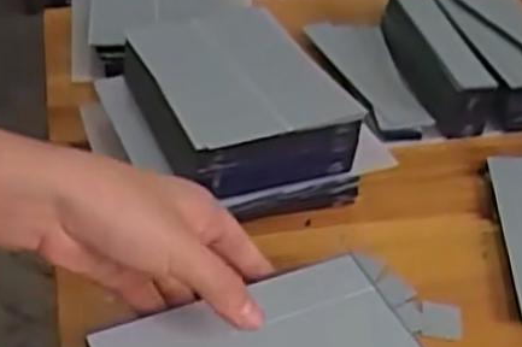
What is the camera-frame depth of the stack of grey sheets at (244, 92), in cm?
56.5
